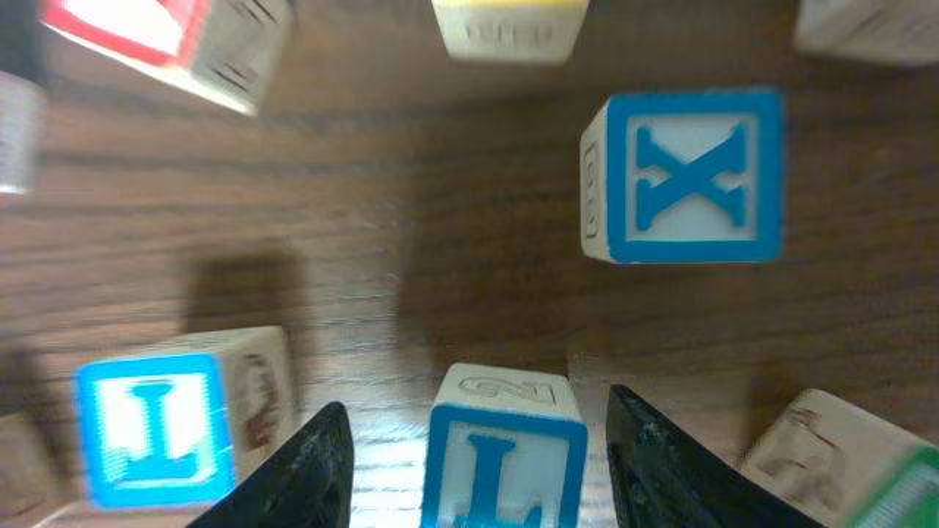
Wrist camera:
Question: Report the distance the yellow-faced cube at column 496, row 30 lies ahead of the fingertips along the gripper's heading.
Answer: 3.8 cm

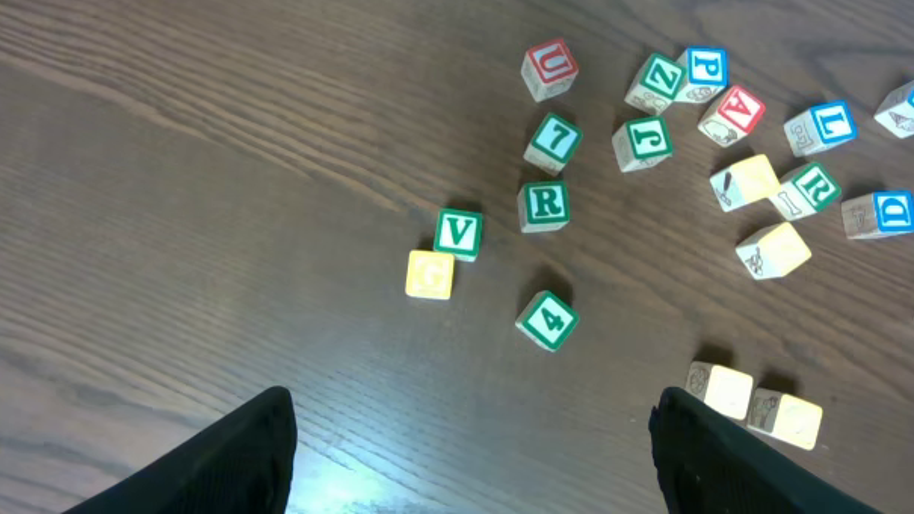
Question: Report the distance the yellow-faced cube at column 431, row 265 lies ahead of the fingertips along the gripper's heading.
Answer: 22.0 cm

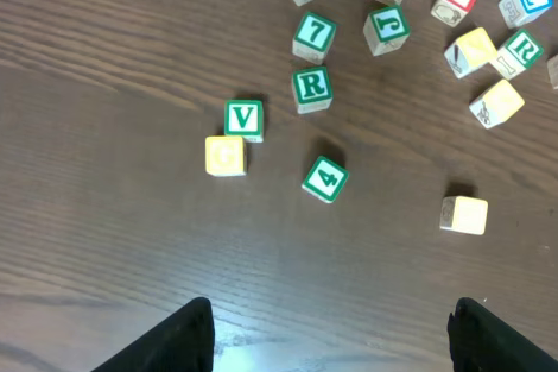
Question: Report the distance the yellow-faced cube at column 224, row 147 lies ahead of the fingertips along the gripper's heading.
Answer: 22.9 cm

